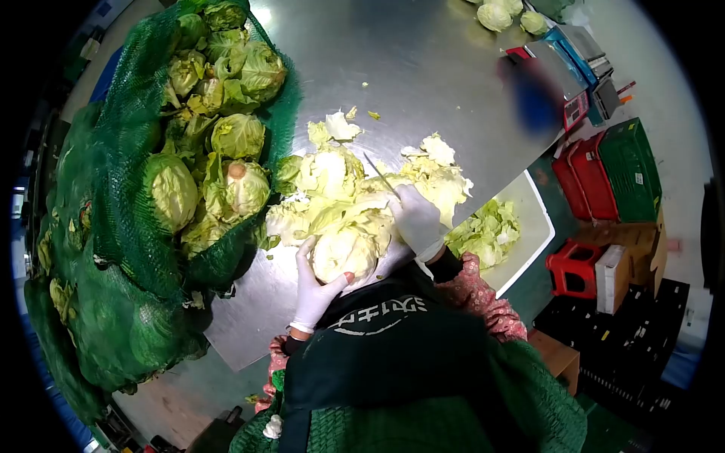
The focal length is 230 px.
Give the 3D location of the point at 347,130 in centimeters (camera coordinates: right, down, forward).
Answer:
(-4.2, -23.0, 46.3)

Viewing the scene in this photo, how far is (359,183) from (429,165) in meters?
0.14

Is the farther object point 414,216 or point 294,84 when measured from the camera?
point 294,84

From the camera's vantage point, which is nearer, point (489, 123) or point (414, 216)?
point (414, 216)

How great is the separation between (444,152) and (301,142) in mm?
319

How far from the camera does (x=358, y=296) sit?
433 millimetres

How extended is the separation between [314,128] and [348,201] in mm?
193

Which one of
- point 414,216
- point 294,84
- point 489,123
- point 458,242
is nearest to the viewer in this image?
point 414,216

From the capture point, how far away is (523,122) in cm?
47.5

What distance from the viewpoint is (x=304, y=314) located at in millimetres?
351

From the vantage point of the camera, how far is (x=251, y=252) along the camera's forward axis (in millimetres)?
472

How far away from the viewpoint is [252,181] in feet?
1.23

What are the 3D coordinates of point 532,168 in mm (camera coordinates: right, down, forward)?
(1198, -489, 1299)

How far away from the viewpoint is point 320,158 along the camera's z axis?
1.493 feet

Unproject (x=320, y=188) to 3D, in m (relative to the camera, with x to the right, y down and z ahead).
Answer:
(-0.092, -0.095, 0.449)

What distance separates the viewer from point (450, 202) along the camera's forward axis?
0.48m

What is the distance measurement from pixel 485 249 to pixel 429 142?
541 mm

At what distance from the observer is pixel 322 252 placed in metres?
0.38

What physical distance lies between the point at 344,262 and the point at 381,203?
11.4 cm

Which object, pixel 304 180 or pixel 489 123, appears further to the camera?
pixel 489 123

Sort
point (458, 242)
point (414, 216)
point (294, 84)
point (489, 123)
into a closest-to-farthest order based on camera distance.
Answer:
point (414, 216) → point (294, 84) → point (489, 123) → point (458, 242)

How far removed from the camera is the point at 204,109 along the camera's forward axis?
33.0 cm

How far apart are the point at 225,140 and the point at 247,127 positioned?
51mm
